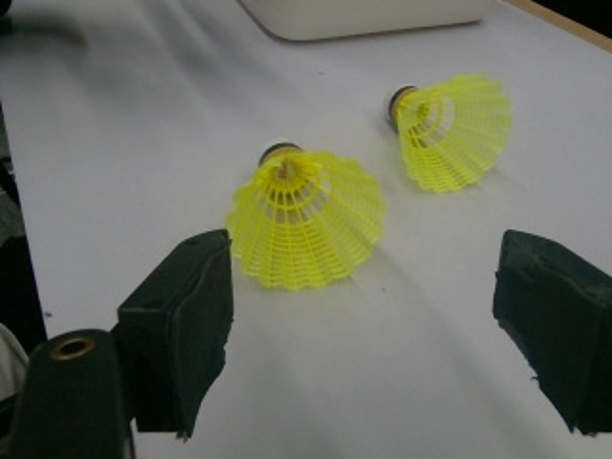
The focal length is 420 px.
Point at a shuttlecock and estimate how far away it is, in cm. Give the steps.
Position in the image: (305, 218)
Opposite edges: (234, 201), (376, 241)
Size in pixels = √((376 − 234)² + (241 − 201)²) = 148 px
Physical size ≈ 6.9 cm
Distance = focal length × physical size / size in pixels = 420 × 6.9 / 148 = 19.6 cm
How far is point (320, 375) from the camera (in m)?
0.159
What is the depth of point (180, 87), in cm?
28.1
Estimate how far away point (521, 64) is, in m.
0.364
